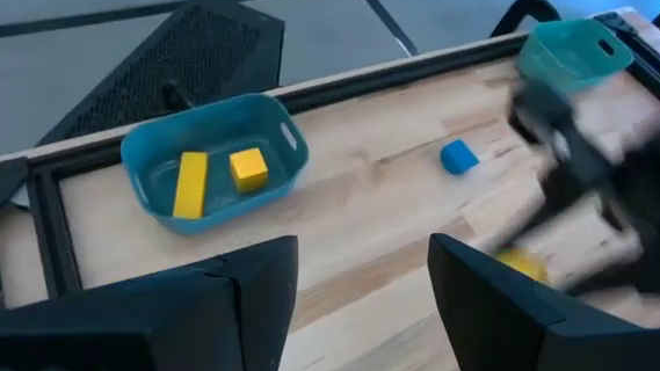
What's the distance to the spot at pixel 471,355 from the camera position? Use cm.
Approximately 8 centimeters
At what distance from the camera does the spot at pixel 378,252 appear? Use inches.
Approximately 15 inches
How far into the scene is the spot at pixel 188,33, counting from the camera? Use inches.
Approximately 35 inches
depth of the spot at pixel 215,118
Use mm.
Approximately 383 millimeters
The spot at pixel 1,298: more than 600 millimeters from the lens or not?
No
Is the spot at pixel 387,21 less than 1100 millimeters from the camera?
No
